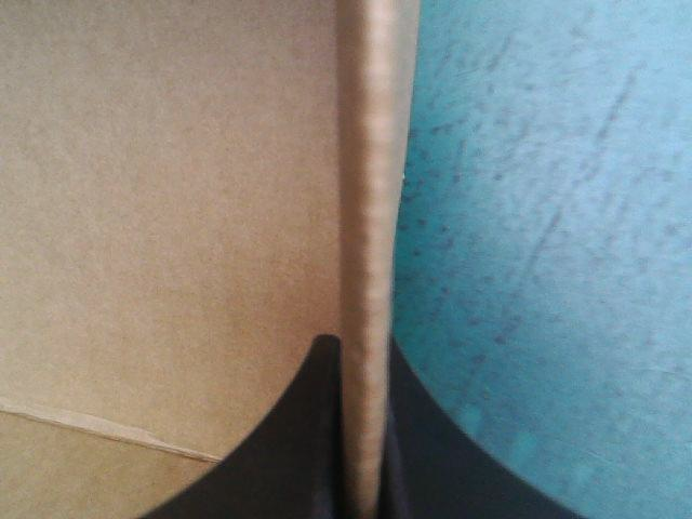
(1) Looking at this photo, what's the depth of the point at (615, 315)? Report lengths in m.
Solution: 0.195
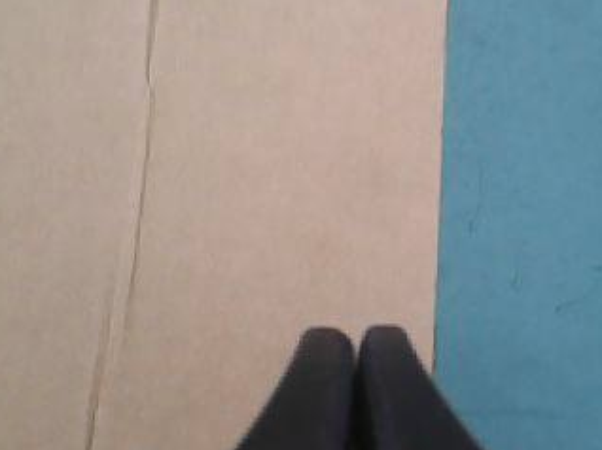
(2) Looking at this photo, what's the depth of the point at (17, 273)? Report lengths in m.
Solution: 0.294
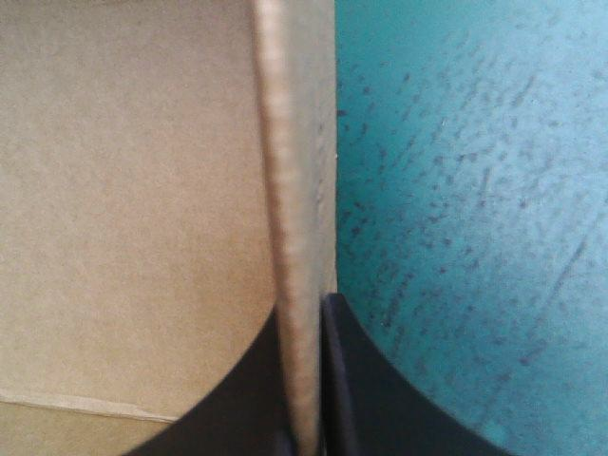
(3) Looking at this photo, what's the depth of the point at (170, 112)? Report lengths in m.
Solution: 0.173
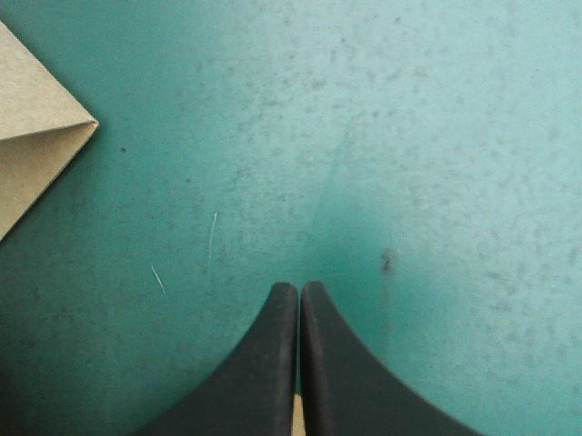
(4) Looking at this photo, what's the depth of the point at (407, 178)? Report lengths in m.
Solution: 0.179
